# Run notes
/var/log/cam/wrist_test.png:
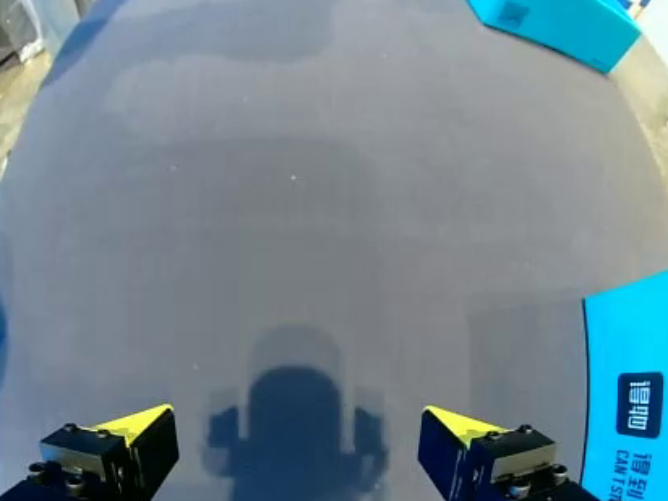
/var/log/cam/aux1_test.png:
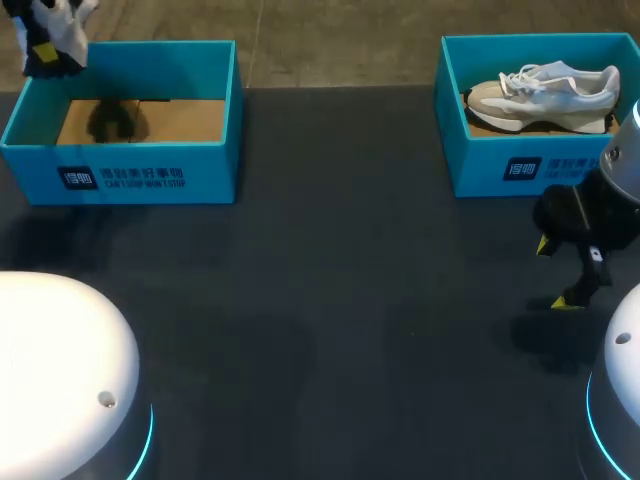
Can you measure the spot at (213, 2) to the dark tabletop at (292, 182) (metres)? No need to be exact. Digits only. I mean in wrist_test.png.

0.33

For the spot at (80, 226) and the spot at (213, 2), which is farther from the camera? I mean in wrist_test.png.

spot at (213, 2)

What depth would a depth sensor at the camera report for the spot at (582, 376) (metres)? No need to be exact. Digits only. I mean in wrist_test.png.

0.25

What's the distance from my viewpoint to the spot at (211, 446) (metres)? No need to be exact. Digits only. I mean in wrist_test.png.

0.21

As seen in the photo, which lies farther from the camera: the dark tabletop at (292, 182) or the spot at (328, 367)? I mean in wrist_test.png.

dark tabletop at (292, 182)

